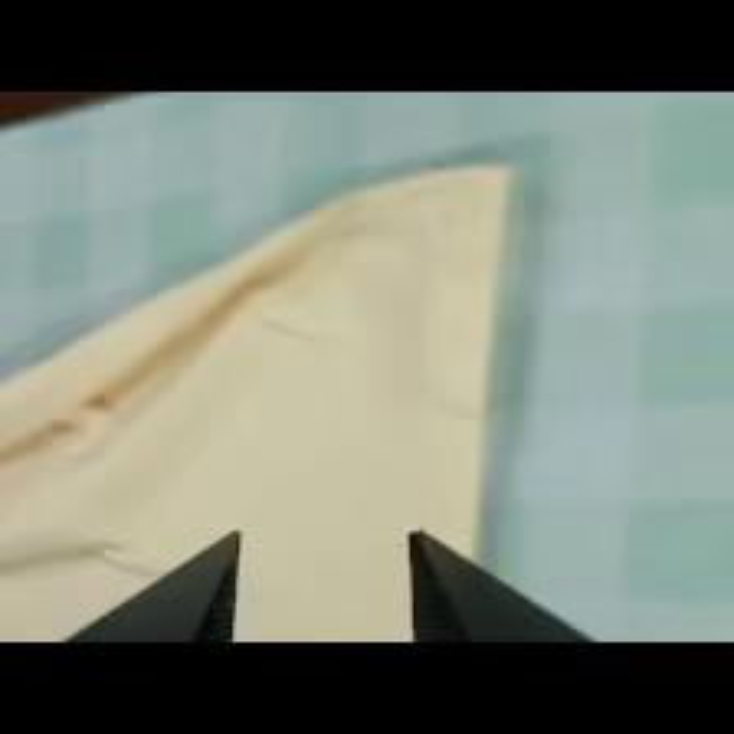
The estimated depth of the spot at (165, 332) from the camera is 0.370 m.
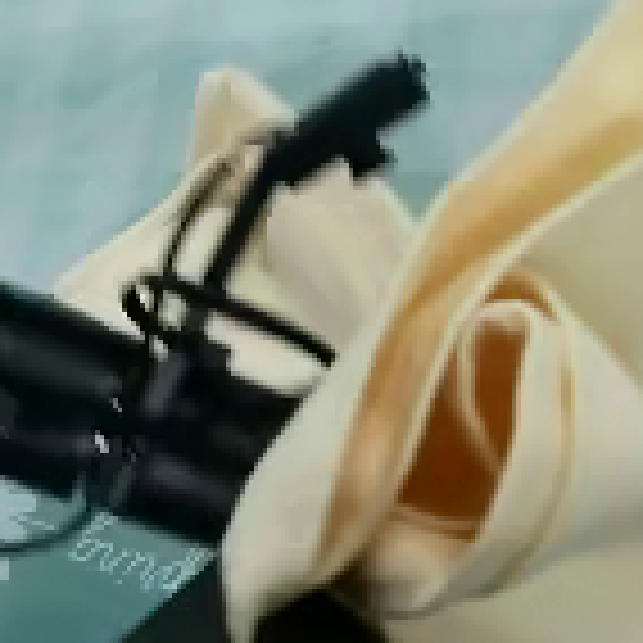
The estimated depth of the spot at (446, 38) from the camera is 0.508 m.
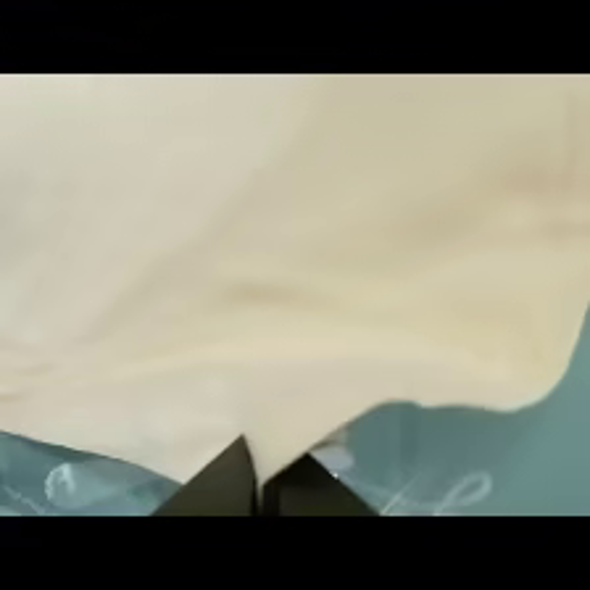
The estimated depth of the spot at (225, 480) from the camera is 0.148 m.
